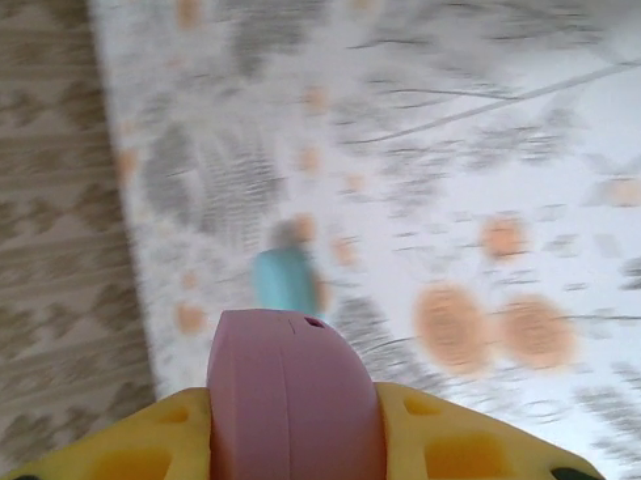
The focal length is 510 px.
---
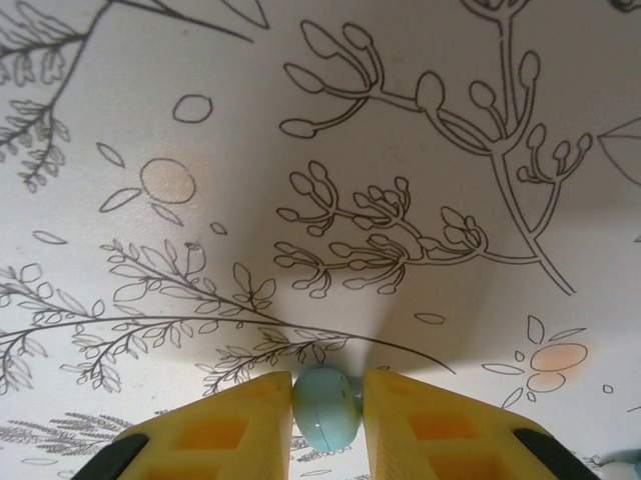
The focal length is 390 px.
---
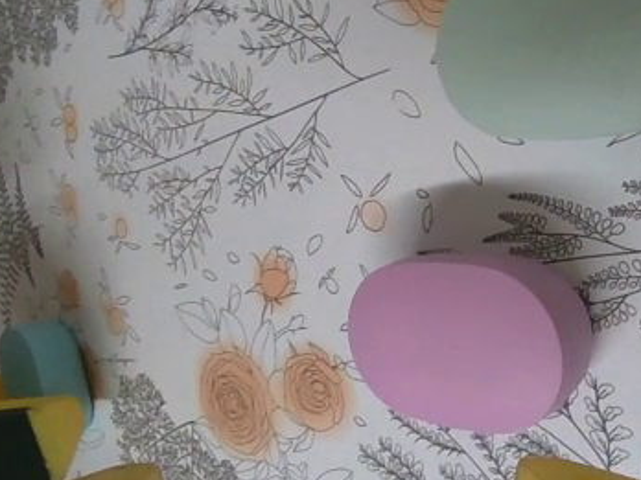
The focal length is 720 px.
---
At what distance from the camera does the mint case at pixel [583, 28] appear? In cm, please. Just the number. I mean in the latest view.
14
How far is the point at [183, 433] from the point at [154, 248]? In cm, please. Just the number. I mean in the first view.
53
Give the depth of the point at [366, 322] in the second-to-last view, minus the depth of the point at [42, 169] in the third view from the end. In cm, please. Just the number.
-56
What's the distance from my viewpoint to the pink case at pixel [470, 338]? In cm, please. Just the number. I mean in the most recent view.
16
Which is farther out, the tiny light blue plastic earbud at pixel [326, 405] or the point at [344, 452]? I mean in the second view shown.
point at [344, 452]
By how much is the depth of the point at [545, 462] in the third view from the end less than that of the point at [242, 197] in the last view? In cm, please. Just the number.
18
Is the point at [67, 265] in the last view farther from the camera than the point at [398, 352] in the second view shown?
yes
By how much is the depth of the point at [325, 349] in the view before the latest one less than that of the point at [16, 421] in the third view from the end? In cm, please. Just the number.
54
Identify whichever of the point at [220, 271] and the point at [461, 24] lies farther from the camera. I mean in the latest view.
point at [220, 271]
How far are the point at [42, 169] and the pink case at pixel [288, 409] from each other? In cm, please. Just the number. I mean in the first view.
69
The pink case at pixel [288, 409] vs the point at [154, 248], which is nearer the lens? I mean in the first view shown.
pink case at pixel [288, 409]
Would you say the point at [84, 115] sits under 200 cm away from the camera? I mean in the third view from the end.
yes
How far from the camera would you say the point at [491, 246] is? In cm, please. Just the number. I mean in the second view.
7
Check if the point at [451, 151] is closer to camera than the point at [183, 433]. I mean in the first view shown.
no
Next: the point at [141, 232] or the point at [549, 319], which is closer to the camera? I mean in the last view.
point at [549, 319]
